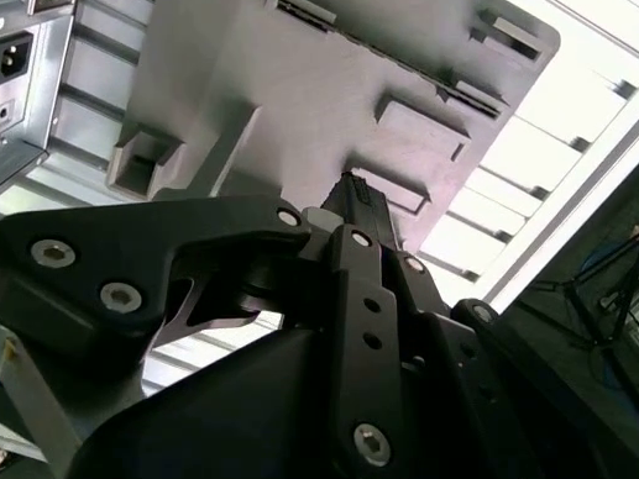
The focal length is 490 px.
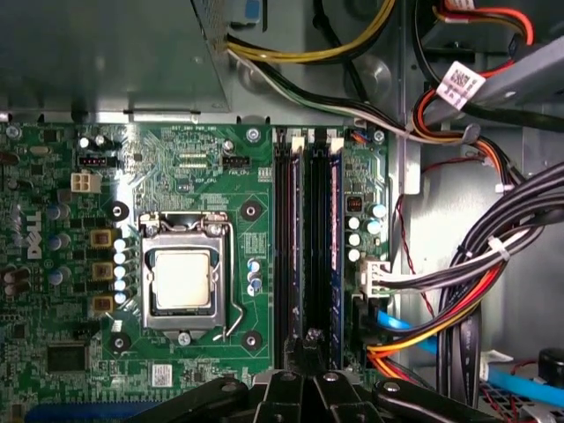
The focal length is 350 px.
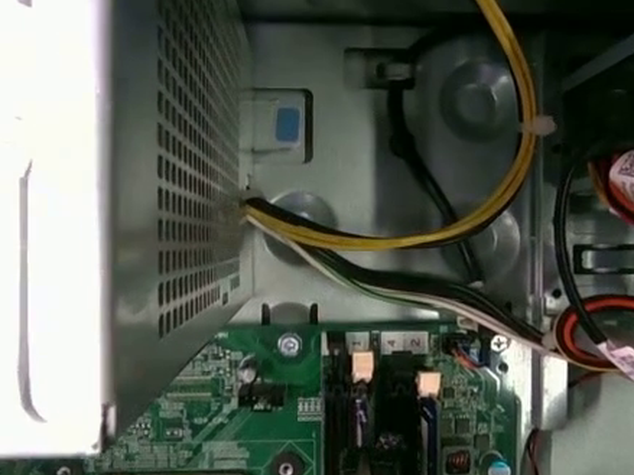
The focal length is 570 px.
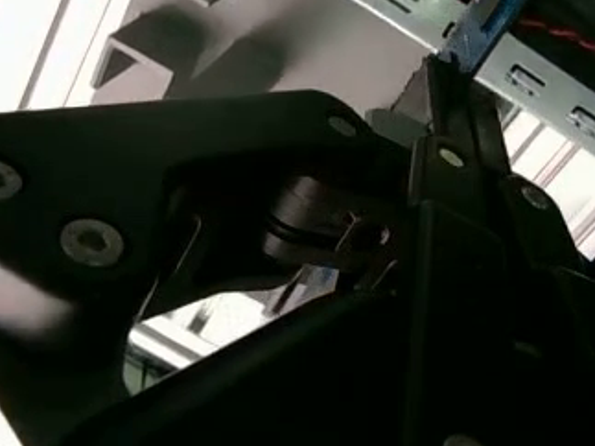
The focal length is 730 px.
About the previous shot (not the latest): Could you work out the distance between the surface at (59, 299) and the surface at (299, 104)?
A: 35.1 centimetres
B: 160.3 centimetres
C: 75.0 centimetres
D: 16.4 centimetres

D

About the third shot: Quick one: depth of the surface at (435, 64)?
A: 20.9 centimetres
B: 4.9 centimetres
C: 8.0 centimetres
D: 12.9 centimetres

A

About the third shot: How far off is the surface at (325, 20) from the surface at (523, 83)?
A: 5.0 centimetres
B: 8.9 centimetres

B

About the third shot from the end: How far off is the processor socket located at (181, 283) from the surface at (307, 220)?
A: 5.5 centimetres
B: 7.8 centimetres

B

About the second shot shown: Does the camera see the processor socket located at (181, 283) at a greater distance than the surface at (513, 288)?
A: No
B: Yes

A

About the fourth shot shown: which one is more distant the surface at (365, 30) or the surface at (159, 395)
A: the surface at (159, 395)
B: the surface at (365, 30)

B

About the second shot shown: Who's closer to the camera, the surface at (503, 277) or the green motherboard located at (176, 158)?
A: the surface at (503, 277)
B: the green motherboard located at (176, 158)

B

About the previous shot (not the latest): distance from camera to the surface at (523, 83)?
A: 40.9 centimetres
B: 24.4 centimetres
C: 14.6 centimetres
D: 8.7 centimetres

C

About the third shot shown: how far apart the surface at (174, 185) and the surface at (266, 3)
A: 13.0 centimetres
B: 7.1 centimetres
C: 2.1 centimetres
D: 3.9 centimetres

A

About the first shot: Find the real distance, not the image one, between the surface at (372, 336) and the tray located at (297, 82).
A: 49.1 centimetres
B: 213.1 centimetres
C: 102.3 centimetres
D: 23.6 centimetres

D

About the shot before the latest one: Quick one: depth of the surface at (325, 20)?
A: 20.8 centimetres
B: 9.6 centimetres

A

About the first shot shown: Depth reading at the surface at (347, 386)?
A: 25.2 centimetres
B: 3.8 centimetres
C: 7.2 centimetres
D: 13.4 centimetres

C

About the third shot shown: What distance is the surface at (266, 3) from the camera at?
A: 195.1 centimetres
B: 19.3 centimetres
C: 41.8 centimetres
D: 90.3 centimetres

B

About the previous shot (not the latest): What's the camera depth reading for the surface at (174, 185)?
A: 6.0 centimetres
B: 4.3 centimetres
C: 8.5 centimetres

C

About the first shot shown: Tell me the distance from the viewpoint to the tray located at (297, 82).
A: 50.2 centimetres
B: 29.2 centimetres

B

